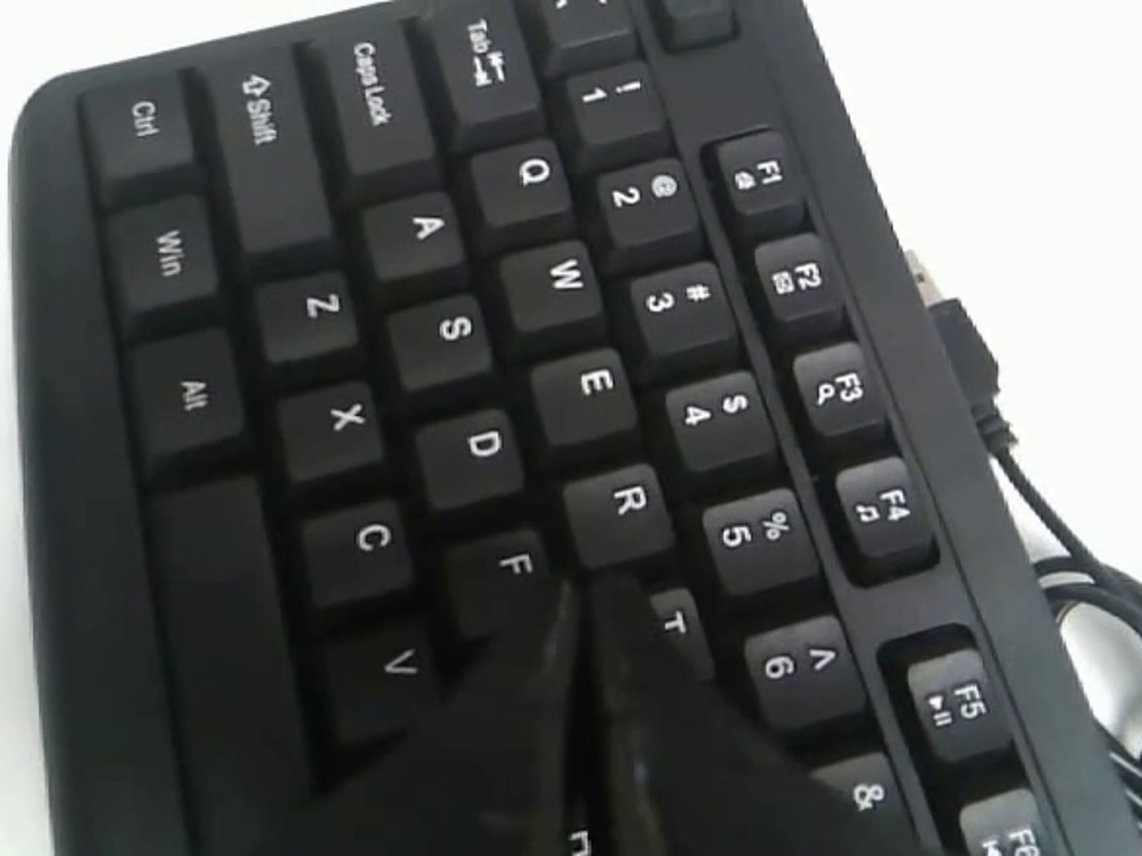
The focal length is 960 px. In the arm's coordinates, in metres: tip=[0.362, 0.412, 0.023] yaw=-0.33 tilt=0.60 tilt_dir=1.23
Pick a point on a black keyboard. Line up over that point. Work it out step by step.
Black keyboard: at (341, 292)
Spot straight below the gripper: (579, 694)
Error right in the picture ≈ -0.038 m
Error up in the picture ≈ 0.060 m
Picture right, in the arm's axes = (cos(yaw), sin(yaw)) = (cos(-0.33), sin(-0.33)) = (0.946, -0.324)
Picture up, in the arm's axes = (-sin(yaw), cos(yaw)) = (0.324, 0.946)
Move = error right × picture right + error up × picture up = -0.038 × (0.946, -0.324) + 0.060 × (0.324, 0.946) = (-0.017, 0.069) m
Target = tip + move = (0.362, 0.412) + (-0.017, 0.069) = (0.345, 0.481) m
Length of the move = √((-0.017)² + 0.069²) = 0.071 m
Lined up before moving (within 0.02 m)? 0.071 ≥ 0.02, so no
